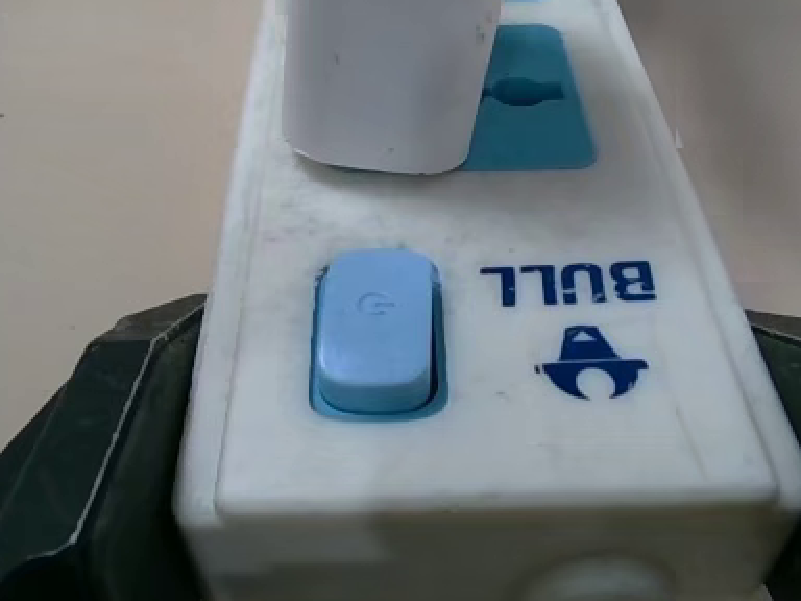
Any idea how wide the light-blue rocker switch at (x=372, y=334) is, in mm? 11 mm
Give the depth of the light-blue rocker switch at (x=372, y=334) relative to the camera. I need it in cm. 7.4 cm
